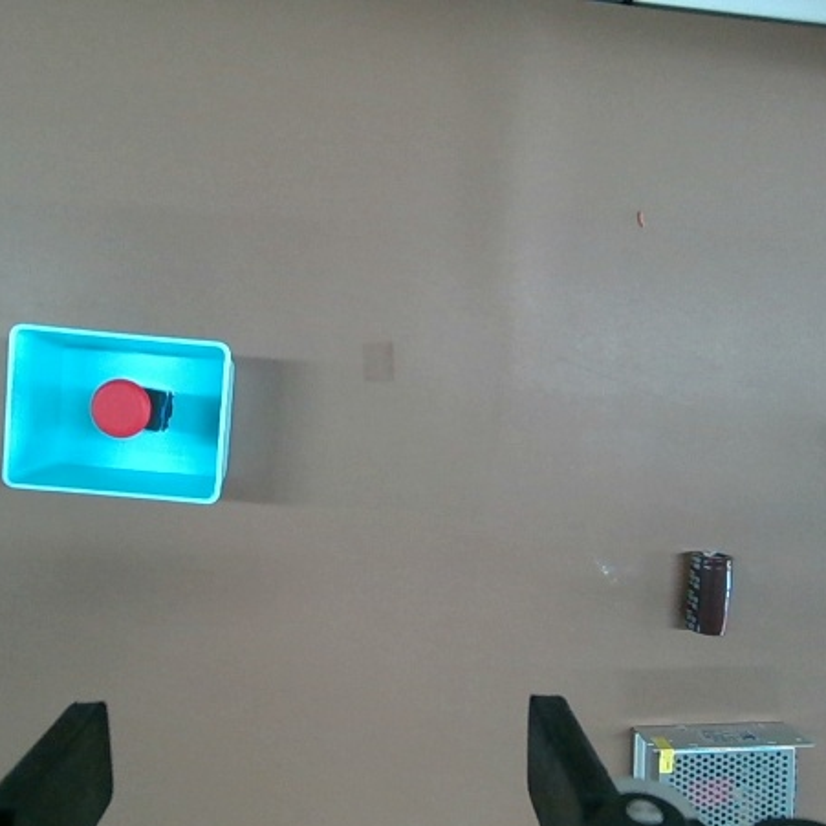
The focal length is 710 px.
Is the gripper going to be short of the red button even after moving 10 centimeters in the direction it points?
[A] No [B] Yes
[B]

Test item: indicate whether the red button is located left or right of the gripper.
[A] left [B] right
[A]

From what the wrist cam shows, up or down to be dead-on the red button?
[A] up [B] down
[A]

